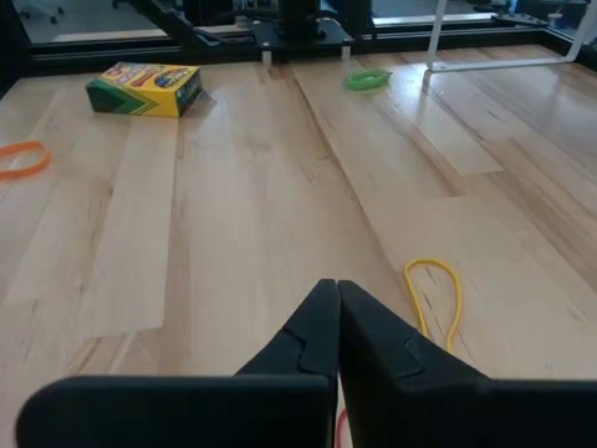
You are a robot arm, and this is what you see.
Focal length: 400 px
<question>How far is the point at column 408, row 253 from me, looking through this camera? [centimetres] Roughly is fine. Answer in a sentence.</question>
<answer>The point at column 408, row 253 appears at a camera distance of 26 centimeters.</answer>
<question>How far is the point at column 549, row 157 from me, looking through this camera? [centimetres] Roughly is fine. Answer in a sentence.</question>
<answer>The point at column 549, row 157 appears at a camera distance of 35 centimeters.</answer>
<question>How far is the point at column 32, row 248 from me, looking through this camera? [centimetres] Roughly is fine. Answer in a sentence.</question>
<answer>The point at column 32, row 248 appears at a camera distance of 27 centimeters.</answer>
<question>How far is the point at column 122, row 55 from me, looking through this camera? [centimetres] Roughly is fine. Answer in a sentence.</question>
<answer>The point at column 122, row 55 appears at a camera distance of 51 centimeters.</answer>
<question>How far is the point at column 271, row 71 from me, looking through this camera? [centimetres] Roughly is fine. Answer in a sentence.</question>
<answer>The point at column 271, row 71 appears at a camera distance of 51 centimeters.</answer>
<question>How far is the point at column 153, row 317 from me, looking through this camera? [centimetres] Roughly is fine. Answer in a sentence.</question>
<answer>The point at column 153, row 317 appears at a camera distance of 22 centimeters.</answer>
